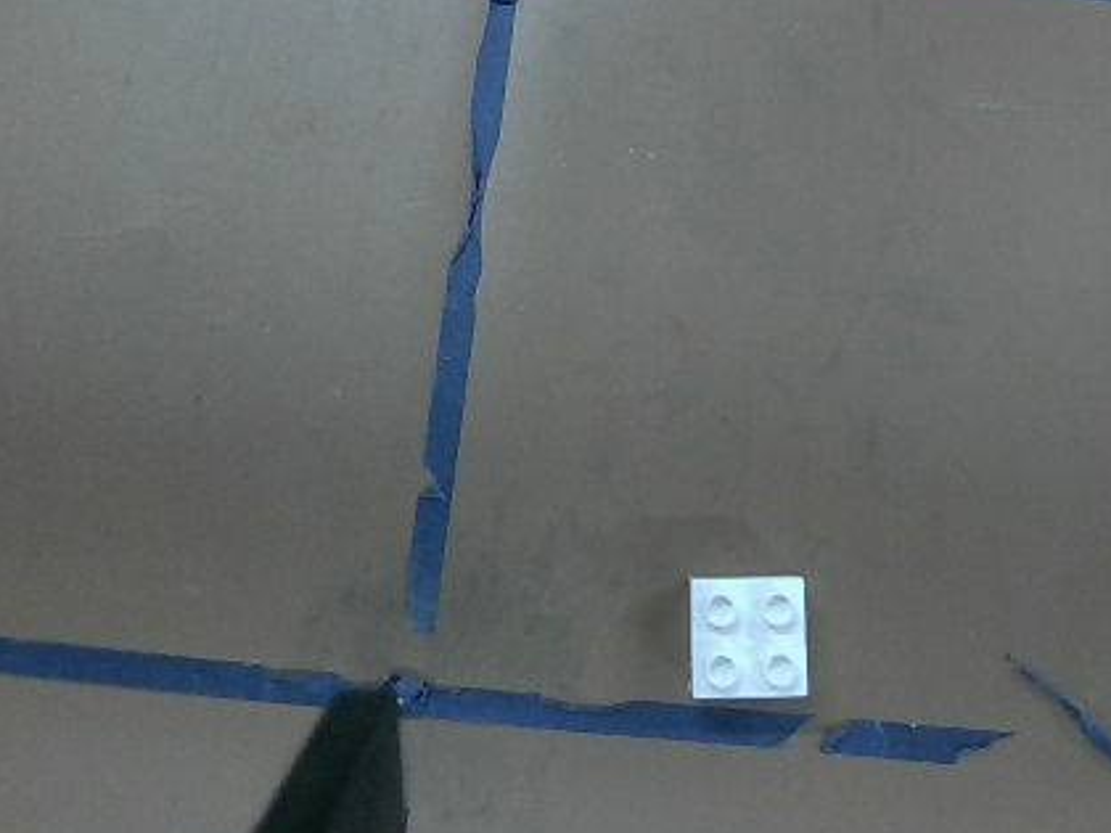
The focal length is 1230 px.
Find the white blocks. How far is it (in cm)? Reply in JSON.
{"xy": [755, 633], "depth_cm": 33.7}
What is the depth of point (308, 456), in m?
0.36
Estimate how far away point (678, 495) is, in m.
0.36
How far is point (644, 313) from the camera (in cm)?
37.2
